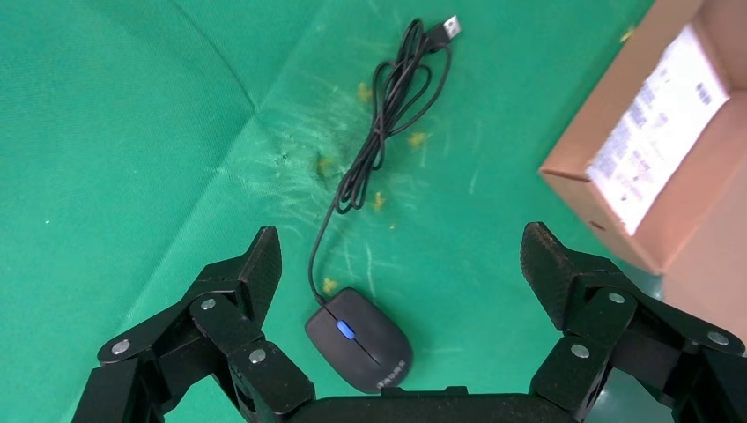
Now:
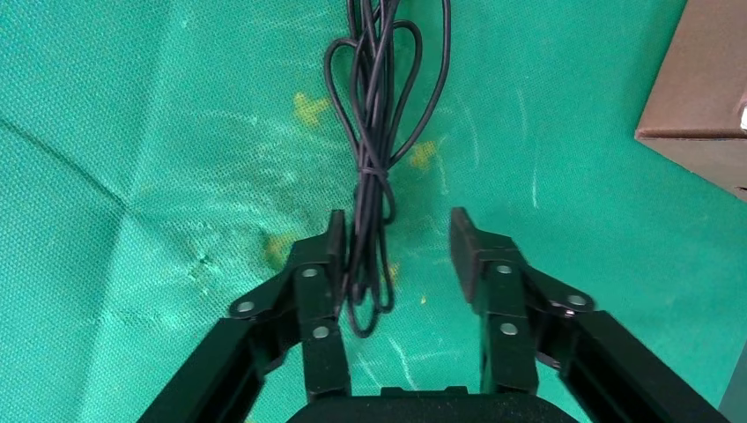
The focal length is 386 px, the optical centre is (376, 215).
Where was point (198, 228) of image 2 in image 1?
[286, 138]
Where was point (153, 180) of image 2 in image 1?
[274, 103]
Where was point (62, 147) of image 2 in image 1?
[238, 70]
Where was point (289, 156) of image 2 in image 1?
[346, 115]
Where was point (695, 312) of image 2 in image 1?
hidden
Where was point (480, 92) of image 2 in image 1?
[456, 114]
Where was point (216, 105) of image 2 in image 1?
[319, 74]
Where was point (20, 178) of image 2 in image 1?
[212, 79]
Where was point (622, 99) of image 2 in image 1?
[536, 146]
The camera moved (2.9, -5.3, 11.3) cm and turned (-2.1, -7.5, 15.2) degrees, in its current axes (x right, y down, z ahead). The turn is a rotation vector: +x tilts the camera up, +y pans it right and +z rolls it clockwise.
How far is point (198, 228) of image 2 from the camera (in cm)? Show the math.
Match in image 1: (286, 138)
Lens distortion: small
With the camera's turn undone = (286, 138) rotated by (2.1, 7.5, -15.2) degrees = (319, 145)
Parallax in x = 319 - 198 = 121 px
Pixels from centre = 319 - 376 = -57 px
Depth = (focal length · move right - pixels from centre · move ahead) / parallax = (386 · 2.9 - (-57) · 11.3) / 121 = (1119.4 - (-644.1)) / 121 = 1763.5 / 121 = 14.6 cm
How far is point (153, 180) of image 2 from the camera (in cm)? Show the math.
Match in image 1: (274, 103)
Lens distortion: small
With the camera's turn undone = (274, 103) rotated by (2.1, 7.5, -15.2) degrees = (298, 115)
Parallax in x = 298 - 153 = 145 px
Pixels from centre = 298 - 376 = -78 px
Depth = (focal length · move right - pixels from centre · move ahead) / parallax = (386 · 2.9 - (-78) · 11.3) / 145 = (1119.4 - (-881.4)) / 145 = 2000.8 / 145 = 13.8 cm
